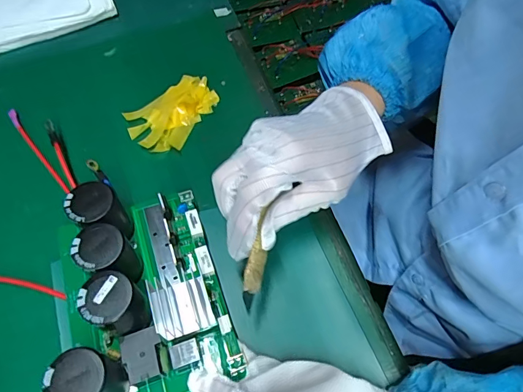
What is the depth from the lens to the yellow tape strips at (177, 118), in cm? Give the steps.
Opposite edges: (132, 140), (214, 90)
Actual size across the line of sight ≈ 9.6 cm
Size in the image = √((214 - 132)² + (140 - 90)²) = 96 px
Focal length ≈ 400 px
Depth = focal length × actual size / size in the image = 400 × 9.6 / 96 = 40.0 cm
